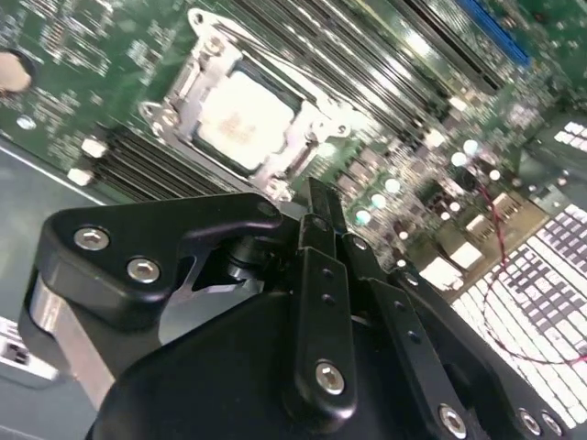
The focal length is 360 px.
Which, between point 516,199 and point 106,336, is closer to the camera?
point 106,336

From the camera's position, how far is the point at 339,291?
0.289 ft

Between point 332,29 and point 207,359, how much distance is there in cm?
17.6

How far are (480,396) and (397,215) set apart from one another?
162mm

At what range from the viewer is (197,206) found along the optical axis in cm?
9.9

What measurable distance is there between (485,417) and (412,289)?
0.126ft

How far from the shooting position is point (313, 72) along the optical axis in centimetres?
19.6

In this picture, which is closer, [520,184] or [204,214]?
[204,214]

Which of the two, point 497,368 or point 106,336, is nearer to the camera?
point 106,336

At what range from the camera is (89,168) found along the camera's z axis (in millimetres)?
202

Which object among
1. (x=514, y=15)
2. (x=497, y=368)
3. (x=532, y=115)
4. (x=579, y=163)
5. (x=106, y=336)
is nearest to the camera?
(x=106, y=336)

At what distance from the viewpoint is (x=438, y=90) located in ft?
0.658

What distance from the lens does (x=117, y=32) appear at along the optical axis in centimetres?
18.5

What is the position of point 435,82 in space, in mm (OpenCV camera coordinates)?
(79, -75, 199)

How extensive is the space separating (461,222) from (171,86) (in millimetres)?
195

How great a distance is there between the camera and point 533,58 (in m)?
0.184

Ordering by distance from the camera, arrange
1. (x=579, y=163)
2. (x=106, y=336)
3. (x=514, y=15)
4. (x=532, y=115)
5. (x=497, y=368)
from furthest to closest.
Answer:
(x=532, y=115)
(x=579, y=163)
(x=514, y=15)
(x=497, y=368)
(x=106, y=336)

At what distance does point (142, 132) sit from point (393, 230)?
17.0 centimetres

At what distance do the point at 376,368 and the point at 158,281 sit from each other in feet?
0.162

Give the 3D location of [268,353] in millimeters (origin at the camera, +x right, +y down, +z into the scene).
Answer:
(-5, 26, 70)

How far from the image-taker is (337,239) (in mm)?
130

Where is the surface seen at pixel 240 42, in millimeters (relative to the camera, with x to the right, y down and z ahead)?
(-26, -90, 186)

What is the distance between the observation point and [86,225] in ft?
0.240
